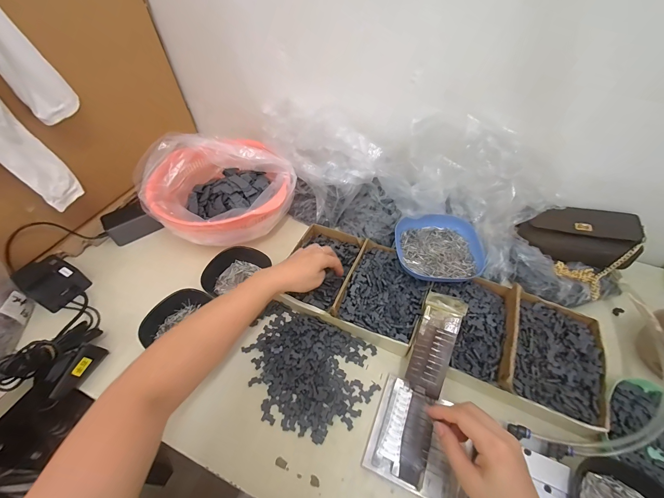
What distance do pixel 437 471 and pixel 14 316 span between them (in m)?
0.656

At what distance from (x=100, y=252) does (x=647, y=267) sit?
113.4cm

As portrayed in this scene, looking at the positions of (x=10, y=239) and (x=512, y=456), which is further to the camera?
(x=10, y=239)

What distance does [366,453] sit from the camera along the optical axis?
1.215ft

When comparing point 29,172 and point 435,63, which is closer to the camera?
point 29,172

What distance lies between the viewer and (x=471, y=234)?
0.523 metres

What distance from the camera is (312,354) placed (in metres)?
0.446

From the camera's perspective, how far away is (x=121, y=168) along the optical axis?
23.70 inches

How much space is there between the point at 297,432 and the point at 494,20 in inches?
28.15

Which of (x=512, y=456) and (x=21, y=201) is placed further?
(x=21, y=201)

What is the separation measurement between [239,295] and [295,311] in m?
0.148

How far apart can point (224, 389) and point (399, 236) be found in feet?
1.220

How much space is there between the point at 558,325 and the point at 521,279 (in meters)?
0.093

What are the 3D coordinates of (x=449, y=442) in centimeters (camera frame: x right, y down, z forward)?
(11.9, 19.6, 30.0)

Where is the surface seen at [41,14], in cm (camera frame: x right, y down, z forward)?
(-38.7, -31.3, 39.6)

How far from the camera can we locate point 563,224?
51.5 centimetres

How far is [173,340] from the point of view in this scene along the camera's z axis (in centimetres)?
32.7

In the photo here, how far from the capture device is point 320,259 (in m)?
0.441

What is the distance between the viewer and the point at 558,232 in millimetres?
522

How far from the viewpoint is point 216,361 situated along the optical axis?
1.173 feet

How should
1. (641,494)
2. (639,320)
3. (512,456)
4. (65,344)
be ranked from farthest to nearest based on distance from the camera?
(639,320) > (65,344) > (641,494) > (512,456)

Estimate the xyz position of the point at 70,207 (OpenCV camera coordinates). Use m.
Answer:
(-0.472, -0.076, 0.537)

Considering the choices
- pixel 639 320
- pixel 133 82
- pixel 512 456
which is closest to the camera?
pixel 512 456
